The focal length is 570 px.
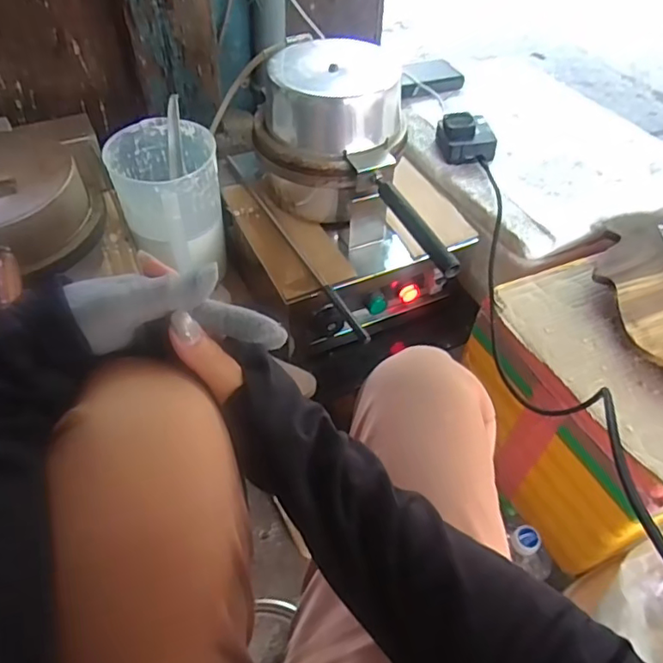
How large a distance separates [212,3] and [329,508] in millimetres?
937

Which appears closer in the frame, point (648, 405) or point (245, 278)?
point (648, 405)

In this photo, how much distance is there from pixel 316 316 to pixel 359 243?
0.105 meters

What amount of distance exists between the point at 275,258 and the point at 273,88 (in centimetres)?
19.7

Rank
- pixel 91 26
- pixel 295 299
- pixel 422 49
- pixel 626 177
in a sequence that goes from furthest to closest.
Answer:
pixel 422 49 > pixel 91 26 > pixel 626 177 > pixel 295 299

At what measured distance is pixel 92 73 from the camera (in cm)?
100.5

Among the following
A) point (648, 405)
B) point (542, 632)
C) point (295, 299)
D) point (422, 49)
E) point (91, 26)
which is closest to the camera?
point (542, 632)

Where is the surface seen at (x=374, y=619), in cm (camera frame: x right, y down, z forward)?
(2.4, 16.0, 31.6)

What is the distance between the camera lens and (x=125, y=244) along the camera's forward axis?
738 millimetres

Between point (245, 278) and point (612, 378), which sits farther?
point (245, 278)

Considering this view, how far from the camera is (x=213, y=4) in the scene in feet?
3.156

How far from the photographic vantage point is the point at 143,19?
0.902 metres

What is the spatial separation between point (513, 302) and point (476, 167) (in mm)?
255

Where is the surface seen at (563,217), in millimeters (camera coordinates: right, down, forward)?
(307, -150, 750)

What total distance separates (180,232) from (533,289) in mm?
424

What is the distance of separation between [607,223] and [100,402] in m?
0.667

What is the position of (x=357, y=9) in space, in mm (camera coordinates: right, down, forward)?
(55, -671, 1181)

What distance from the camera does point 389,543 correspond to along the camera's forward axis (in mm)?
315

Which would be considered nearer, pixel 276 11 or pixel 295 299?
pixel 295 299

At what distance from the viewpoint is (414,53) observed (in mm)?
2054

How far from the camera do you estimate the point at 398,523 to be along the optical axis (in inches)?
12.47

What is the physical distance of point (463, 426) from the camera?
0.474m

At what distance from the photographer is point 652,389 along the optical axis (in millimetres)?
590
